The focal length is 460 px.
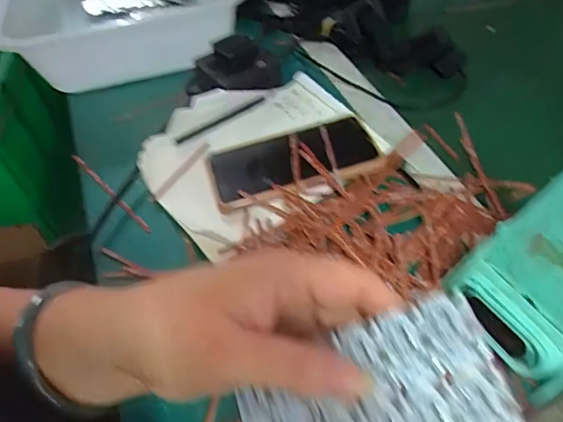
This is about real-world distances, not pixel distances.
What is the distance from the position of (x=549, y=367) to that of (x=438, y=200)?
0.166 m

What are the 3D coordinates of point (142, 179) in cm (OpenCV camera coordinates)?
(-13.7, -3.1, 45.5)

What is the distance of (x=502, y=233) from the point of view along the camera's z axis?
324 millimetres

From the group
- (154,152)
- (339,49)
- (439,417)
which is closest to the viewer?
(439,417)

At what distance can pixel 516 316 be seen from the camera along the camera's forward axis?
29.9 centimetres

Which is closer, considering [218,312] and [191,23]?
[218,312]

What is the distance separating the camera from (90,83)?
0.562 metres

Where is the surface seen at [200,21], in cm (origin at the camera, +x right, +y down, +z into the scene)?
(-8.8, -20.7, 50.5)

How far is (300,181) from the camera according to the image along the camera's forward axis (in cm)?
42.6

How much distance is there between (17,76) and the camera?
659mm

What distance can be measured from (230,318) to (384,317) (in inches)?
2.46

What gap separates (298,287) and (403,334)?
0.153 feet

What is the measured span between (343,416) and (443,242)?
8.82 inches

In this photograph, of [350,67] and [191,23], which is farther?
[350,67]

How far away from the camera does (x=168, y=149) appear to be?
0.470 m

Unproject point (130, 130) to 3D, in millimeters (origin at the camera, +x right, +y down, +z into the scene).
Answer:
(-179, -95, 547)

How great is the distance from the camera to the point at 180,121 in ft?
1.572

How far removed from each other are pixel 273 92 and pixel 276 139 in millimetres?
79

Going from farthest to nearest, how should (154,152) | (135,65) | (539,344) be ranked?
(135,65), (154,152), (539,344)

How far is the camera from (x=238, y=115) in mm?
506

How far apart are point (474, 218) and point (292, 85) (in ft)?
0.811

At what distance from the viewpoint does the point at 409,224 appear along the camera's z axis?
40.6 cm
